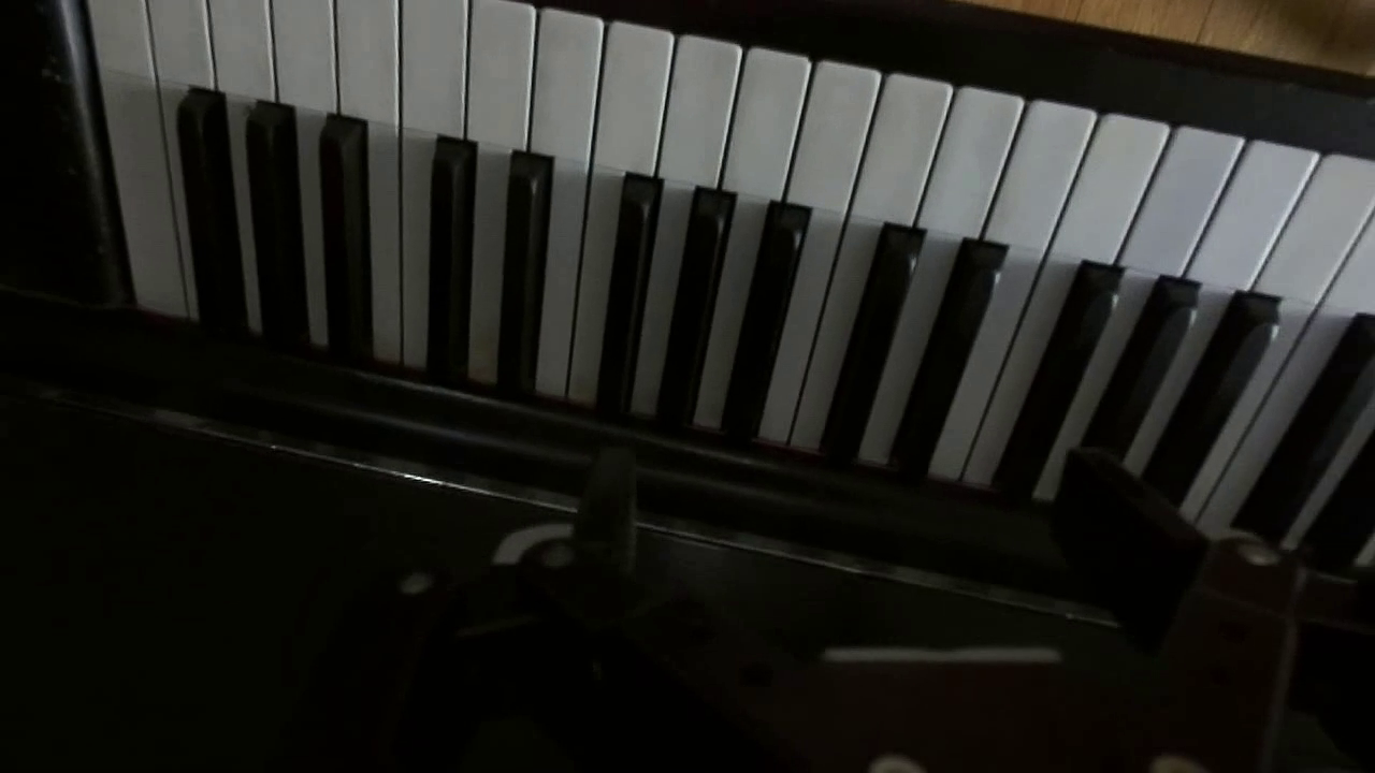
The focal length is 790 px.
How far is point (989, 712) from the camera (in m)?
0.087
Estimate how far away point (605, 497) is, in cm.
13.6
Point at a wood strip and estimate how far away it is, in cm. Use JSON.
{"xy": [323, 402], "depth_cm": 30.8}
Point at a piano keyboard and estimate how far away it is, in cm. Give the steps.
Location: (634, 129)
Endpoints: (702, 429), (775, 50)
Size in pixels = √((775 − 702)² + (429 − 50)²) = 386 px
Physical size ≈ 14.3 cm
Distance = focal length × physical size ÷ size in pixels = 790 × 14.3 ÷ 386 = 29.3 cm
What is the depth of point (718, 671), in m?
0.085
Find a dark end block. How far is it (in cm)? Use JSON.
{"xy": [54, 161], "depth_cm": 30.0}
